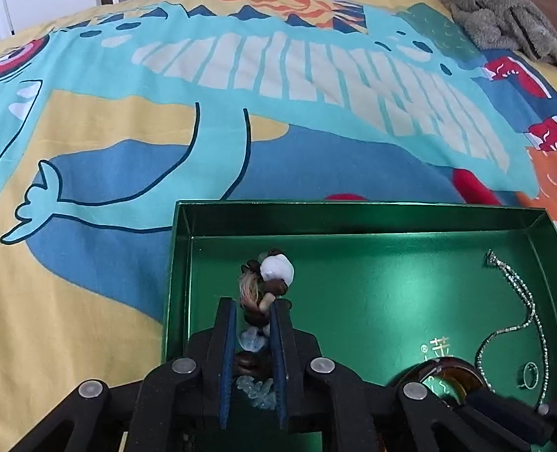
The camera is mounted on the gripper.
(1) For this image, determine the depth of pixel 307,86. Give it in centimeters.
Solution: 27.1 centimeters
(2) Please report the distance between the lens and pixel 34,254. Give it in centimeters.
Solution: 14.9 centimeters
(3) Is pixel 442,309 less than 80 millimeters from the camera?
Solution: No
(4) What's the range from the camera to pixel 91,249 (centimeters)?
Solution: 15.8 centimeters
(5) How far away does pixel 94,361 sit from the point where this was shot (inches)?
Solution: 4.9 inches
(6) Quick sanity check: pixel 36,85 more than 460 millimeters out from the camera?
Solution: No
